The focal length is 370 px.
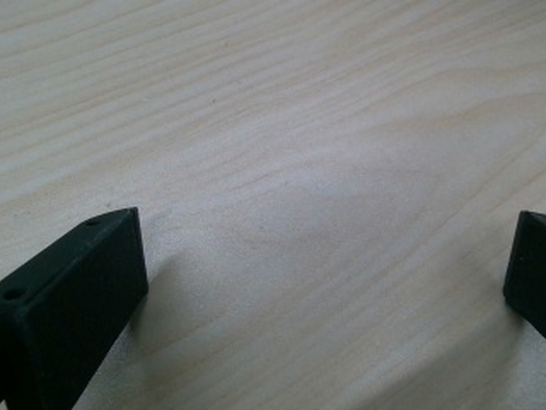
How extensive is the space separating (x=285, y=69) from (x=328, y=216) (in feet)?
0.193

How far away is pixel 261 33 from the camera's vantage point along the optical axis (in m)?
0.141

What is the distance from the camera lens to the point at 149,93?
0.130 meters

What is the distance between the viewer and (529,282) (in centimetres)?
7.6

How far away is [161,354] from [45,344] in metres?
0.040

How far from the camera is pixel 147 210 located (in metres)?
0.111

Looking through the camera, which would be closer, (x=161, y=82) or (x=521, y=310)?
(x=521, y=310)

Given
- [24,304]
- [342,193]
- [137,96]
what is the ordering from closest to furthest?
[24,304] → [342,193] → [137,96]

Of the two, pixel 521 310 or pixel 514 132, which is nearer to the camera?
pixel 521 310

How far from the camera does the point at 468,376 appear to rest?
8.6 cm

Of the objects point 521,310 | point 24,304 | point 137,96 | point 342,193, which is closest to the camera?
point 24,304

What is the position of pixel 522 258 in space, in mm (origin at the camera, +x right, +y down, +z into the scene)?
(54, 12, 77)

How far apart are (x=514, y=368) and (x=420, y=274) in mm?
30

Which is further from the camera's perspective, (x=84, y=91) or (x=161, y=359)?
(x=84, y=91)

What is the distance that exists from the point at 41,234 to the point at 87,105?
0.156 feet

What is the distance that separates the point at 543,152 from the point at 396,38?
0.065 meters

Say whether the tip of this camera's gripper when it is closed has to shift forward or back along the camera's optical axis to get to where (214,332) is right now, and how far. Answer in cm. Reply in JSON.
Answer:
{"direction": "back", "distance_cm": 1.8}

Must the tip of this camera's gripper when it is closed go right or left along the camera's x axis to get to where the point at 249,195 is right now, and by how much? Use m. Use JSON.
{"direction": "left", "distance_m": 0.022}

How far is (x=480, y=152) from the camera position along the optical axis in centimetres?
11.3

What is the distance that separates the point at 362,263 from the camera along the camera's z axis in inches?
3.93

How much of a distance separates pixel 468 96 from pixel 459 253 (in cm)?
5.8

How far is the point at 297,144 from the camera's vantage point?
0.387 feet

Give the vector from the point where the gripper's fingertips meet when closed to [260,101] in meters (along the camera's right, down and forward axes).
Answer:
(-0.020, -0.043, 0.013)

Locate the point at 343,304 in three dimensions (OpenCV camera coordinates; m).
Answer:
(0.019, 0.026, 0.096)

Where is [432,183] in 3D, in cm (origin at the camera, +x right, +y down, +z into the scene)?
(4.8, -0.6, 10.9)

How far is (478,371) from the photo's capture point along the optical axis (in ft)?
0.284

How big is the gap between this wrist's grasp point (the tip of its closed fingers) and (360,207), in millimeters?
14
